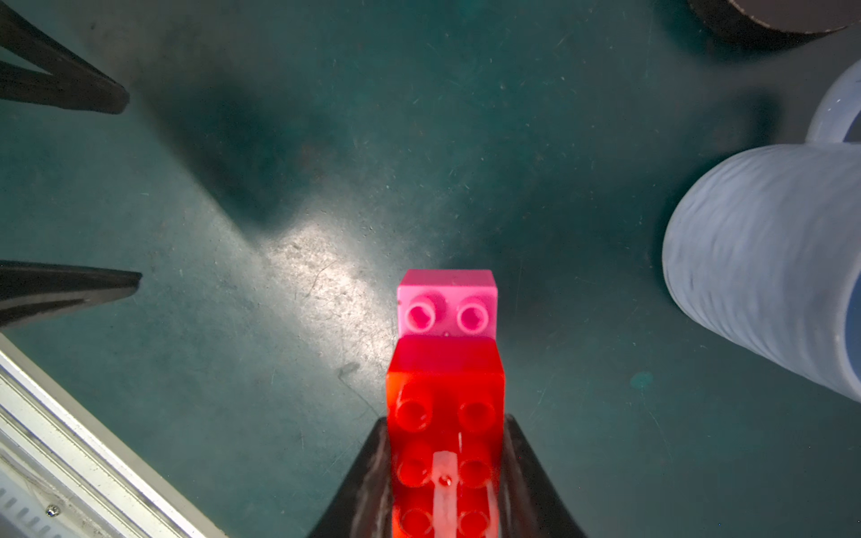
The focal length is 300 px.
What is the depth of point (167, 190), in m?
0.182
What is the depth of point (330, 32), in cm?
15.5
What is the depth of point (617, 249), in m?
0.173
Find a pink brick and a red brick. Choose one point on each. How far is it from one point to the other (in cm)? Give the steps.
Pink brick: pixel (448, 303), depth ≈ 9.0 cm
Red brick: pixel (445, 410), depth ≈ 7.6 cm
Difference in the image plane ≈ 2.4 cm
Depth difference = 9.0 - 7.6 = 1.4 cm
Straight-line distance = √(difference in the image plane² + depth difference²) = √(2.4² + 1.4²) = 2.8 cm
